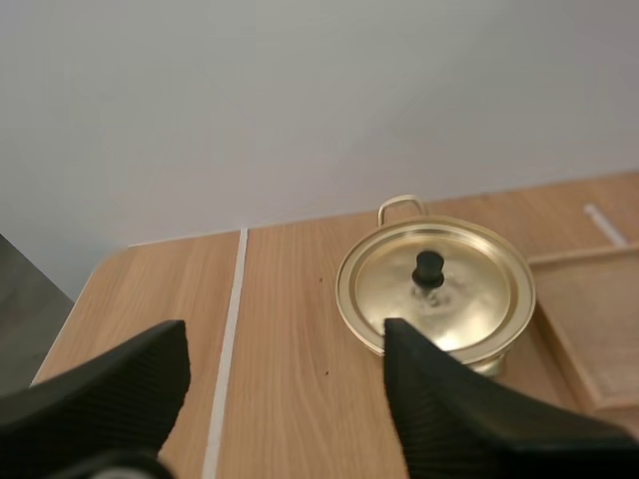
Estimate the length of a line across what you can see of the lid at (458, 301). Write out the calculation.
Physical size ≈ 16.6 cm
Edges: (348, 253), (522, 330)
Size in the image = √((522 - 348)² + (330 - 253)²) = 190 px
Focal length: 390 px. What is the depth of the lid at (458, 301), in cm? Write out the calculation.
Distance from the camera = focal length · physical size / size in the image = 390 · 16.6 / 190 = 34.1 cm
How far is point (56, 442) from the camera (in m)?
0.06
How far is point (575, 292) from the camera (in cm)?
39.2
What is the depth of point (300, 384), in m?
0.37
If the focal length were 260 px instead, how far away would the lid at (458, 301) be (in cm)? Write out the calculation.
Distance from the camera = focal length · physical size / size in the image = 260 · 16.6 / 190 = 22.7 cm
